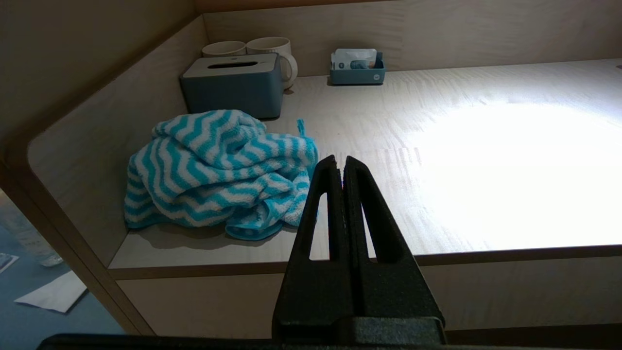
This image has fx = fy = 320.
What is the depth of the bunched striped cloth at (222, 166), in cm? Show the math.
Physical span ≈ 12.5 cm
Edge pixels: (216, 224), (228, 110)
Apparent span = √((228 − 216)² + (224 − 110)²) = 115 px
Distance = focal length × physical span / apparent span = 320 × 12.5 / 115 = 34.8 cm
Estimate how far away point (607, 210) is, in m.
0.36
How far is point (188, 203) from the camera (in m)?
0.34
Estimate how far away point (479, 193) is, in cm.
38.8
